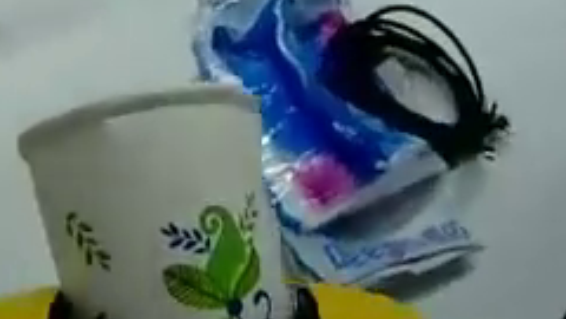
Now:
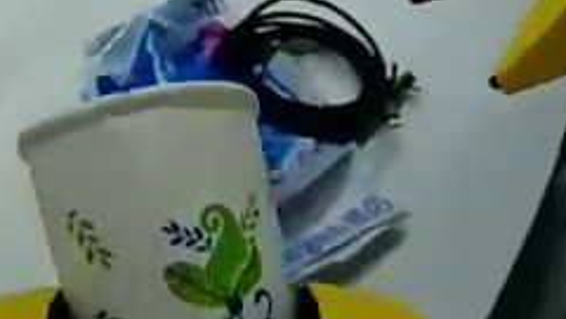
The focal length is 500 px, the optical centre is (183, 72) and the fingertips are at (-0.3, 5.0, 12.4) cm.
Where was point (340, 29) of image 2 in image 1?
[448, 55]
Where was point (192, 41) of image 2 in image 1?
[312, 22]
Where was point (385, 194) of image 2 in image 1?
[464, 222]
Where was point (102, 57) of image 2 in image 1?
[223, 9]
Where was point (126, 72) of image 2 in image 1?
[244, 29]
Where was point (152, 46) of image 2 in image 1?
[279, 11]
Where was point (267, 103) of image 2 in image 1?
[374, 102]
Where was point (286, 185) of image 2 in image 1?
[385, 182]
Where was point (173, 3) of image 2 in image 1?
out of view
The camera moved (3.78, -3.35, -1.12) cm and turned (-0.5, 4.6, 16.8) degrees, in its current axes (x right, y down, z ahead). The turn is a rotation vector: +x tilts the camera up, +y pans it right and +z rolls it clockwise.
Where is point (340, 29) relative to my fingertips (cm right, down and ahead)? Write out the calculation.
Same point in image 1: (448, 55)
Lens distortion: too large to triangulate
Depth ~ 33.0 cm
Right of the camera ~ 10.8 cm
Down from the camera ~ -2.9 cm
Offset = (right, down, depth) - fingertips = (10.8, -2.9, 33.0) - (-0.3, 5.0, 12.4) = (11.1, -7.9, 20.6) cm
If I closed now, would that point be between the fingertips? no
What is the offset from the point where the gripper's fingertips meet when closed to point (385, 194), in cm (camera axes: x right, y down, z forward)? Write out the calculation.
Same point in image 1: (464, 222)
Lens distortion: large, but it mostly cancels out here
Without the rotation = (464, 222) rotated by (0.5, -4.6, -16.8) degrees = (442, 133)
Parallax in y = 133 - 194 = -61 px
Pixels from centre = 133 - 72 = 61 px
Depth = (focal length * move down - pixels from centre * move ahead) / parallax = (500 * (-3.35) - 61 * (-1.12)) / (-61) = (-1675 - (-68.32)) / (-61) = -1606.68 / (-61) = 26.3 cm
Right of the camera ~ 11.6 cm
Down from the camera ~ 7.0 cm
Offset = (right, down, depth) - fingertips = (11.6, 7.0, 26.3) - (-0.3, 5.0, 12.4) = (11.9, 2.0, 13.9) cm
If I closed now, would that point be between the fingertips? no
